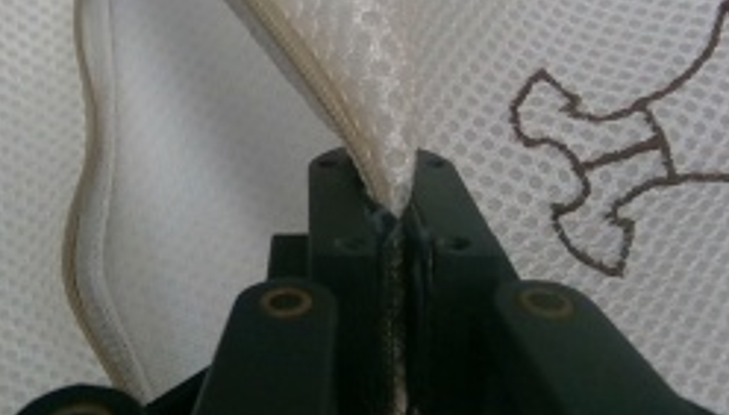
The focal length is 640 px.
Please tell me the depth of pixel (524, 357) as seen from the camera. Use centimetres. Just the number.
6.7
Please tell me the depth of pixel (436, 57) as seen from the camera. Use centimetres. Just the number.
17.3
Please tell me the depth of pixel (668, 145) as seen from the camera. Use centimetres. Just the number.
17.3
